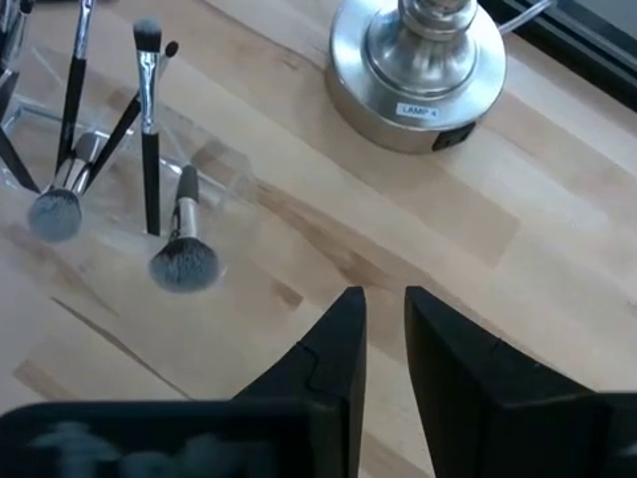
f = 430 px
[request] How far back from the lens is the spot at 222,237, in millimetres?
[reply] 287 mm
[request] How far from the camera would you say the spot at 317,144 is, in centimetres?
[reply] 30.8 cm
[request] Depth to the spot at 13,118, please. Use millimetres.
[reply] 300 mm
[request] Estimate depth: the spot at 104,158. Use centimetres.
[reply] 23.5 cm
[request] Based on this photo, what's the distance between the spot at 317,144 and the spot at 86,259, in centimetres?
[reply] 16.7 cm
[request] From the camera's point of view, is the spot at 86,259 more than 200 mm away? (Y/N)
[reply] Y
